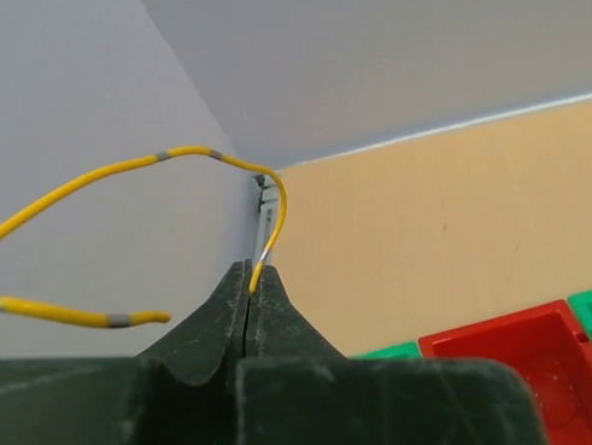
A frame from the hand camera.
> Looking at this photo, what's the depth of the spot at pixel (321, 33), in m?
Around 0.55 m
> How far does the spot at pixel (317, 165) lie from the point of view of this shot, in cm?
Around 69 cm
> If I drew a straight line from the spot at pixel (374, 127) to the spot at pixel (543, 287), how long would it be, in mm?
Around 302 mm
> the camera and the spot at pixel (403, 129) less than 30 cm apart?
No
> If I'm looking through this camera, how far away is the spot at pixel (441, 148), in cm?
Around 63 cm
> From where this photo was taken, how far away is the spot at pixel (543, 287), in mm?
Around 472 mm
